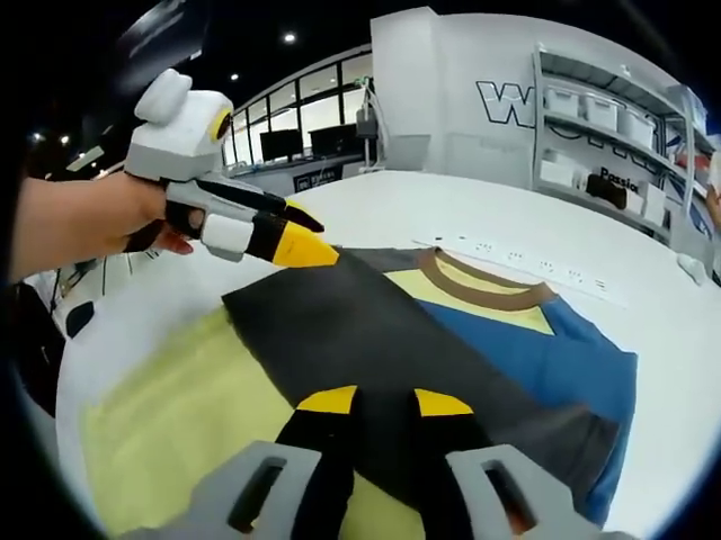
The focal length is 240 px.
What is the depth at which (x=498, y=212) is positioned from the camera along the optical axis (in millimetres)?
405

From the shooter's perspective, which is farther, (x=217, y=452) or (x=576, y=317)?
(x=576, y=317)

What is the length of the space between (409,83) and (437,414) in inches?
101.64

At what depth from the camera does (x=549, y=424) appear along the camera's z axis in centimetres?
8.1

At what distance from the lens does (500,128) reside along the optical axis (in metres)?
1.695

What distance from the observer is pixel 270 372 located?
13.4 cm

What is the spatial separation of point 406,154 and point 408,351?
2183 millimetres

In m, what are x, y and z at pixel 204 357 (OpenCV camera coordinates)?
(-0.130, 0.058, 0.142)

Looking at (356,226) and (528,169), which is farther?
(528,169)

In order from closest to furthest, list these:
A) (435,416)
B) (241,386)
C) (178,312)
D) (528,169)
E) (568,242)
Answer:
(435,416)
(241,386)
(178,312)
(568,242)
(528,169)

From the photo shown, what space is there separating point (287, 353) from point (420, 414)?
9.7cm

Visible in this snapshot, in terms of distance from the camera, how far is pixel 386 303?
0.186 metres

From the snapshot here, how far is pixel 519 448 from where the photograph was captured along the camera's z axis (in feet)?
0.253

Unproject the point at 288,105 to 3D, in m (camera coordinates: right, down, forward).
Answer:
(-1.618, -3.378, 3.386)

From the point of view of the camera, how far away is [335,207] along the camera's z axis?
17.92 inches

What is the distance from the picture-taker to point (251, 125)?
417.0 centimetres

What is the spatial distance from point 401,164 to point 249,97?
451.2 centimetres
